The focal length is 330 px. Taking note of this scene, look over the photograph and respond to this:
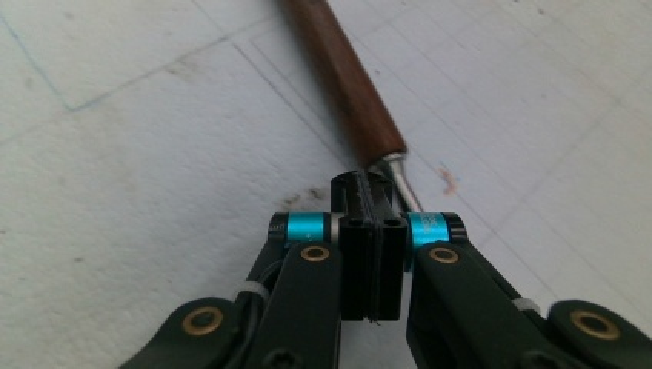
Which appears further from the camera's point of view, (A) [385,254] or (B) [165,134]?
(B) [165,134]

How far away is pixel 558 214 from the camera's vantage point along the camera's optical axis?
0.124 m

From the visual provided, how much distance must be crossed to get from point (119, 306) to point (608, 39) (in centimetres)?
24.2

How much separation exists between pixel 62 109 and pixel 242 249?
0.080 meters

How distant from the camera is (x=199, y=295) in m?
0.097

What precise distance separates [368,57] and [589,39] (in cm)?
12.0

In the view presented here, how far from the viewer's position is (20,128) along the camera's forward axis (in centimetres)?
10.9

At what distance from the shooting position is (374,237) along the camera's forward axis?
76mm

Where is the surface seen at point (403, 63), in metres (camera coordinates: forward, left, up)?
(0.144, -0.033, 0.052)

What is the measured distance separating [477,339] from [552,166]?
11.3 centimetres

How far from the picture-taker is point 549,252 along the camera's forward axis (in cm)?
11.7

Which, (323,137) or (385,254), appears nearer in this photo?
(385,254)

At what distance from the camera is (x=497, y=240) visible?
4.58 inches

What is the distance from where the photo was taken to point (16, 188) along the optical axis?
3.98 inches

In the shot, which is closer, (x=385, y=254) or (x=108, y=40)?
(x=385, y=254)

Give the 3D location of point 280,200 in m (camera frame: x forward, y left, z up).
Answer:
(0.111, 0.015, -0.005)

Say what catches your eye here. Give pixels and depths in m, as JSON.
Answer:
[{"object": "handle", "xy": [349, 85], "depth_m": 0.106}, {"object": "thin steel shaft", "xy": [400, 180], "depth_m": 0.106}]

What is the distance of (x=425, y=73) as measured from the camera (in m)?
0.143
